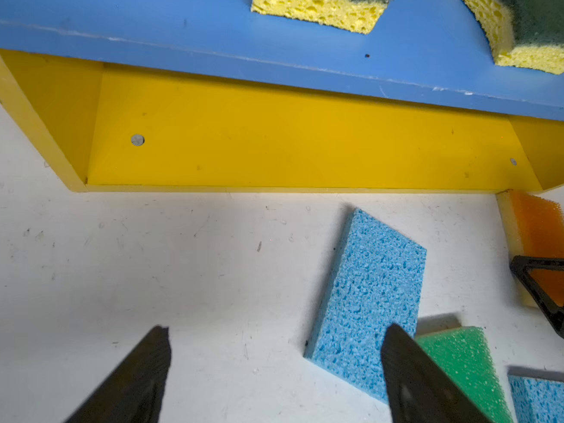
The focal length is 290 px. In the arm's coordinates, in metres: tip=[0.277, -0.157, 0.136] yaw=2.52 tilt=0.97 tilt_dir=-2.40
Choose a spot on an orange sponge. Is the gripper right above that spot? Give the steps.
Orange sponge: at (535, 226)
Spot straight below the gripper: (216, 335)
Gap right in the picture ≈ 0.335 m
Gap up in the picture ≈ 0.094 m
Picture right, in the arm's axes = (cos(yaw), sin(yaw)) = (cos(2.52), sin(2.52)) = (-0.813, 0.582)
Picture up, in the arm's axes = (-sin(yaw), cos(yaw)) = (-0.582, -0.813)
Move = gap right · picture right + gap up · picture up = 0.335 · (-0.813, 0.582) + 0.094 · (-0.582, -0.813) = (-0.327, 0.119) m
Target = tip + move = (0.277, -0.157) + (-0.327, 0.119) = (-0.050, -0.038) m
Distance to move = √((-0.327)² + 0.119²) = 0.348 m
Lined up (within 0.02 m)? 0.348 ≥ 0.02, so no
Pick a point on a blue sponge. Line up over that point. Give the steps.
Blue sponge: at (374, 288)
Spot straight below the gripper: (216, 335)
Gap right in the picture ≈ 0.122 m
Gap up in the picture ≈ 0.031 m
Picture right, in the arm's axes = (cos(yaw), sin(yaw)) = (cos(2.52), sin(2.52)) = (-0.813, 0.582)
Picture up, in the arm's axes = (-sin(yaw), cos(yaw)) = (-0.582, -0.813)
Move = gap right · picture right + gap up · picture up = 0.122 · (-0.813, 0.582) + 0.031 · (-0.582, -0.813) = (-0.117, 0.046) m
Target = tip + move = (0.277, -0.157) + (-0.117, 0.046) = (0.160, -0.111) m
Distance to move = √((-0.117)² + 0.046²) = 0.126 m
Lined up already (within 0.02 m)? 0.126 ≥ 0.02, so no
